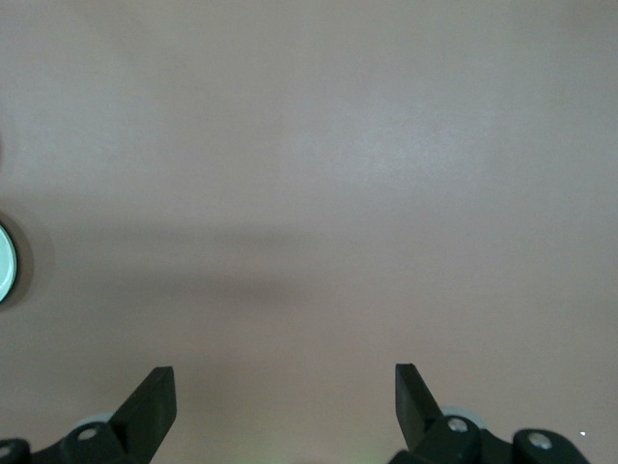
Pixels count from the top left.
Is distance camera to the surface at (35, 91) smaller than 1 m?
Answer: Yes
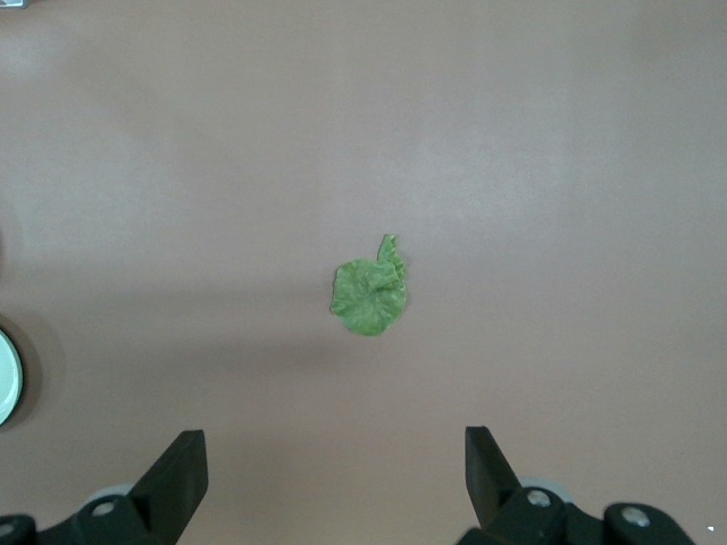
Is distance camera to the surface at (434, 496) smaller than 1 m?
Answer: Yes
